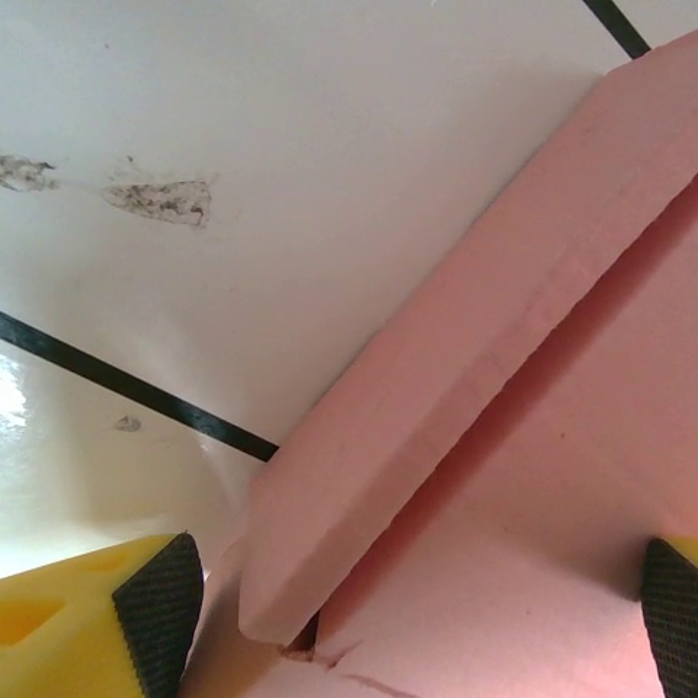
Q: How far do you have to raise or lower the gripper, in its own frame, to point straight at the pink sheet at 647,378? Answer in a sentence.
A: Moving 0.035 meters up aligns it.
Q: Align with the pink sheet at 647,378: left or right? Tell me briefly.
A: Right!
